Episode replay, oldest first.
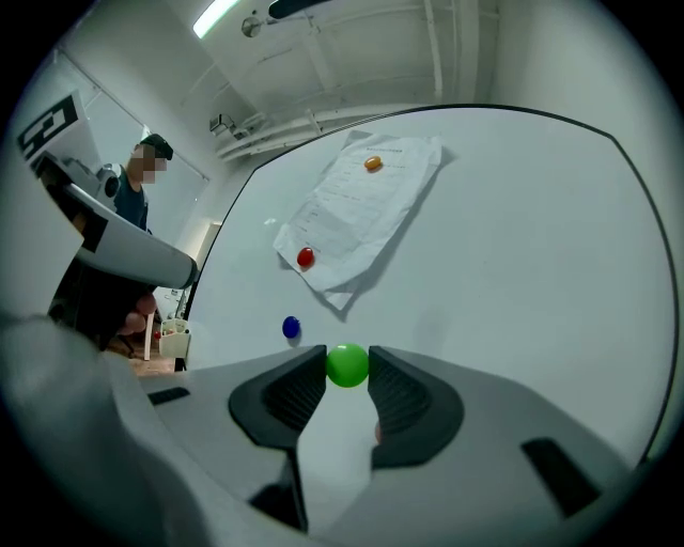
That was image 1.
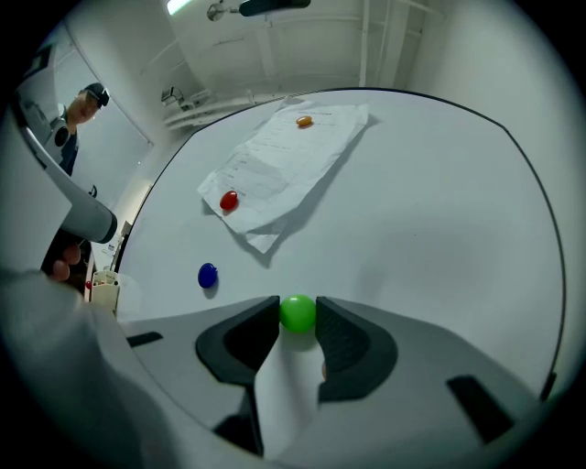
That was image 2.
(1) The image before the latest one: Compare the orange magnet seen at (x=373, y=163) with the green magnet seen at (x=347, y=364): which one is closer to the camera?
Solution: The green magnet.
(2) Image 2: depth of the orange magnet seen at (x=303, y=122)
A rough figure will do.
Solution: About 20cm.
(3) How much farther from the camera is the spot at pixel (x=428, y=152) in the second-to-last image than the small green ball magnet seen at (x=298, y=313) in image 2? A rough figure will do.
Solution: 9cm.
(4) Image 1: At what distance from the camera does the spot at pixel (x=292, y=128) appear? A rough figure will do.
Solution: About 145cm.
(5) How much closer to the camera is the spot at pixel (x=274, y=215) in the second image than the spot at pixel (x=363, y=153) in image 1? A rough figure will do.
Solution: 12cm.
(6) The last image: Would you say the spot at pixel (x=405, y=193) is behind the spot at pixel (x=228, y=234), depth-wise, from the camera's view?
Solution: No.
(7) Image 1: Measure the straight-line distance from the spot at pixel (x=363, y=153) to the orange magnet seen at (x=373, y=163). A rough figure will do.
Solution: About 6cm.
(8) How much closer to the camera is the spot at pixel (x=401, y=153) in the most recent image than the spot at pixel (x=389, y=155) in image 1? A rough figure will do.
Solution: 10cm.
